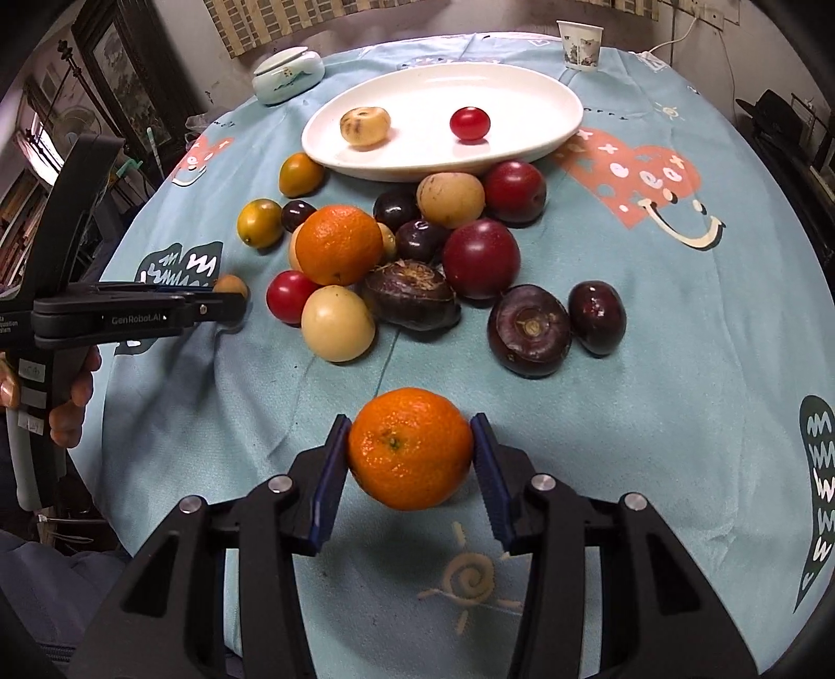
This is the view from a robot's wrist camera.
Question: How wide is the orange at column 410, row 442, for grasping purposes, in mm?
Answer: 43

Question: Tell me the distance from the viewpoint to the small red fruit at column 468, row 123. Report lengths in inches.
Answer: 8.0

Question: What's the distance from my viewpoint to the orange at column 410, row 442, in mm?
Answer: 98

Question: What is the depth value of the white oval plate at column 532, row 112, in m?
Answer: 0.232

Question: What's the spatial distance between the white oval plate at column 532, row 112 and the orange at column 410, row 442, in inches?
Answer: 12.0

